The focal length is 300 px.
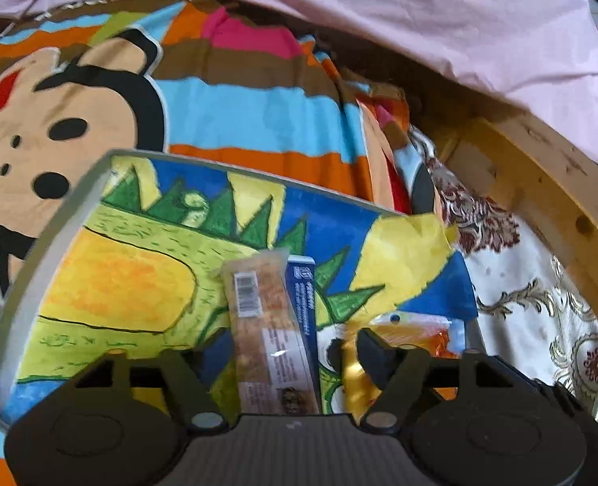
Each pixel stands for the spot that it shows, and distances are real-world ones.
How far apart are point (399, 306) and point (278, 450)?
0.721ft

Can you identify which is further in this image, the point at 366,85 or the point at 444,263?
the point at 366,85

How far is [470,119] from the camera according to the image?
0.455 m

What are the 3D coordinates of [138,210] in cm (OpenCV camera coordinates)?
(-13.9, -3.0, 23.0)

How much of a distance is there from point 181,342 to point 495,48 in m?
0.579

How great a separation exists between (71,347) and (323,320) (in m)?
0.183

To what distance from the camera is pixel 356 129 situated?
33.3 centimetres

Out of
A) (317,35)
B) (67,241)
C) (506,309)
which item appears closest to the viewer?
(67,241)

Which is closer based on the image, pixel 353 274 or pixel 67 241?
pixel 67 241

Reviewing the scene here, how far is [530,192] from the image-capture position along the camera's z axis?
0.337 m

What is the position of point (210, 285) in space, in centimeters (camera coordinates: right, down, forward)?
(-6.5, 3.1, 20.9)

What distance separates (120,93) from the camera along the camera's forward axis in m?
0.249

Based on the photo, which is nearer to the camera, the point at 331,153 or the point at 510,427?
the point at 510,427

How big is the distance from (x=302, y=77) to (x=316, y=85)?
0.069 ft

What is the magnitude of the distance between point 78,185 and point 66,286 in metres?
0.084

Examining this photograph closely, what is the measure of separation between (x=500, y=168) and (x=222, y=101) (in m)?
0.429

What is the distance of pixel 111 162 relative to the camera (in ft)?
0.758

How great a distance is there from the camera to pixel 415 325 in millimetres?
216

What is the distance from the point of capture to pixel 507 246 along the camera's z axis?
286 mm

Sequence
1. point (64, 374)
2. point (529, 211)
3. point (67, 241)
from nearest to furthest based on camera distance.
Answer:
point (64, 374) < point (67, 241) < point (529, 211)

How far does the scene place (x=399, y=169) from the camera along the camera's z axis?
0.357 metres

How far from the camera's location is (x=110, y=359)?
0.259 feet

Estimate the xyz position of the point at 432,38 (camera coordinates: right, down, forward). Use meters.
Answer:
(0.209, -0.323, 0.349)
